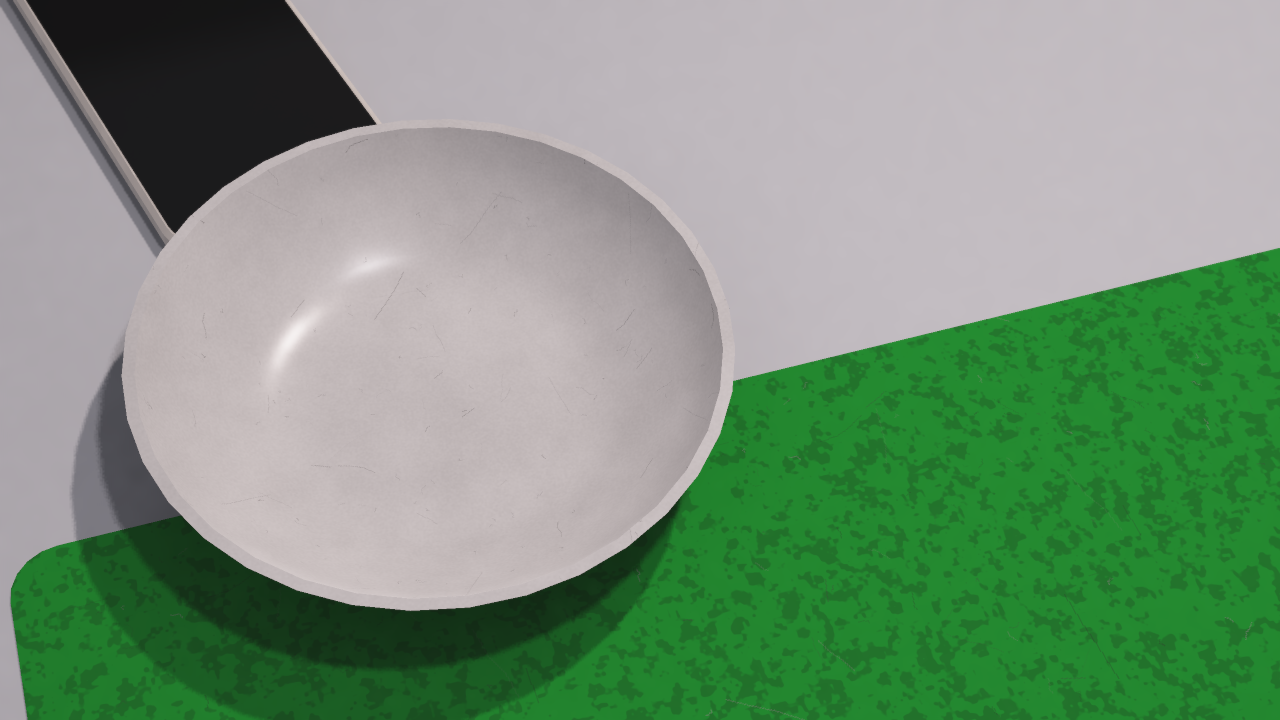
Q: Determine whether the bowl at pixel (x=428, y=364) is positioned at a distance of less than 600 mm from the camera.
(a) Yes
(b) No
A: a
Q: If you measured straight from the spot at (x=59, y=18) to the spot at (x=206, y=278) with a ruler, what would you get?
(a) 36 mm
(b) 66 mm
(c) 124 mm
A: c
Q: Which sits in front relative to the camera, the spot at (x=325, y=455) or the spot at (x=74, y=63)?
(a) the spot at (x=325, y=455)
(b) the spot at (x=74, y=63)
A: a
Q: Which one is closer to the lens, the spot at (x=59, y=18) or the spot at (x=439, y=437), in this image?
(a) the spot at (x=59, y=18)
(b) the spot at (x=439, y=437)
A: b
